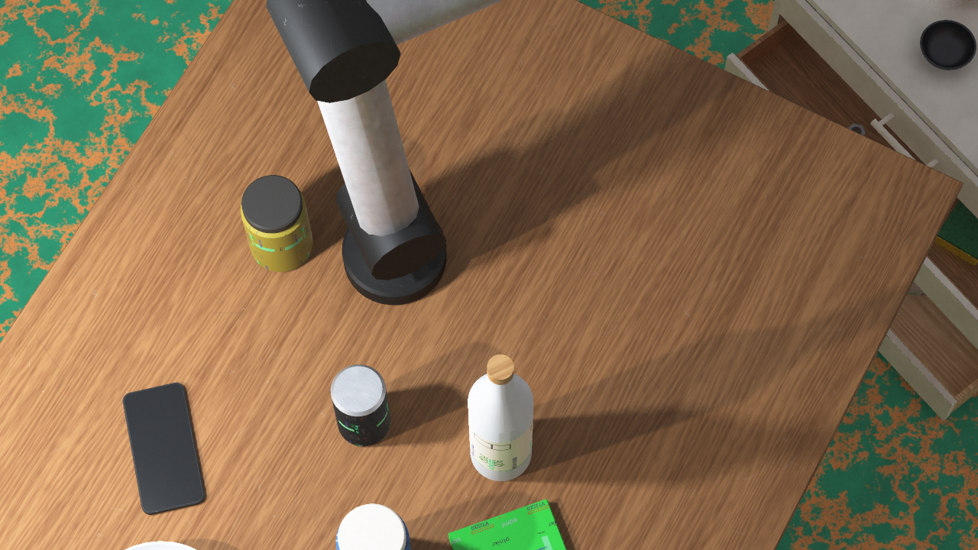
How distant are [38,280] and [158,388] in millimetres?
1012

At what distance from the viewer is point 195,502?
263.8 centimetres

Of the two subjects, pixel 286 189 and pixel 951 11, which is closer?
pixel 286 189

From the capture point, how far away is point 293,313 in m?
2.742

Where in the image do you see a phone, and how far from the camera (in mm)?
(163,448), 2665 mm

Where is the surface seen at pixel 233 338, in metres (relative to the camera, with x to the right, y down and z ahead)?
(-0.323, 0.081, 2.729)

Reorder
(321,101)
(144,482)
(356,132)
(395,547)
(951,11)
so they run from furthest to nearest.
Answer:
(951,11)
(144,482)
(395,547)
(356,132)
(321,101)

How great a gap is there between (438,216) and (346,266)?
0.480 feet

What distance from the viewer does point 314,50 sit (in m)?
2.136

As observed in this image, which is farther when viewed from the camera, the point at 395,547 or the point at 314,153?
the point at 314,153

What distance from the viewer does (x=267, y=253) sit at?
106.60 inches

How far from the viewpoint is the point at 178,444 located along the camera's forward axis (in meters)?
2.667

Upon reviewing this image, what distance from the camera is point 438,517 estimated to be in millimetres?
2637

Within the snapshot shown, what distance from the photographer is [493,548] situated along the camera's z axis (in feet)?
8.551

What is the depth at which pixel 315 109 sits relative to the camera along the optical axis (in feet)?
9.365

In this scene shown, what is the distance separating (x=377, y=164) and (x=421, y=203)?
0.228 meters

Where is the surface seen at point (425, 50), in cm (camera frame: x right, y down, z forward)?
(-8.4, -30.1, 288.8)

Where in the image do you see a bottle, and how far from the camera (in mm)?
(500,422), 2470 mm

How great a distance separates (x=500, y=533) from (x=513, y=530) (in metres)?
0.017
